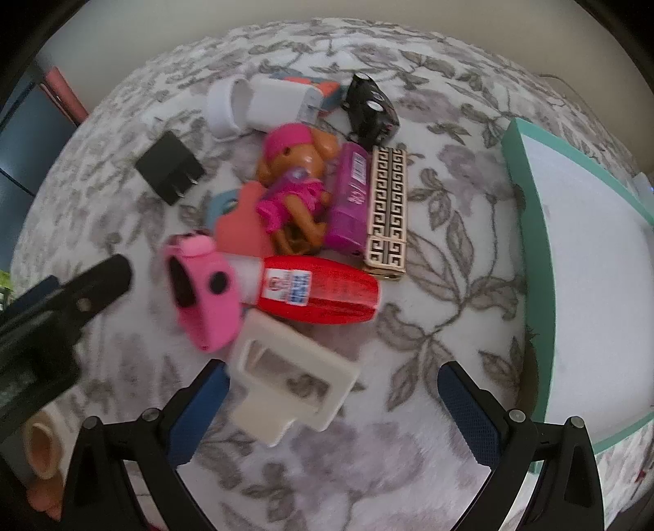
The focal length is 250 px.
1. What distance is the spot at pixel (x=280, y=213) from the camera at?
107 millimeters
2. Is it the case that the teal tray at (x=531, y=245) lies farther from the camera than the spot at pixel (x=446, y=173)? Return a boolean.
False
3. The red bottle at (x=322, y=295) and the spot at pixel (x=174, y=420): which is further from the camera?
The red bottle at (x=322, y=295)
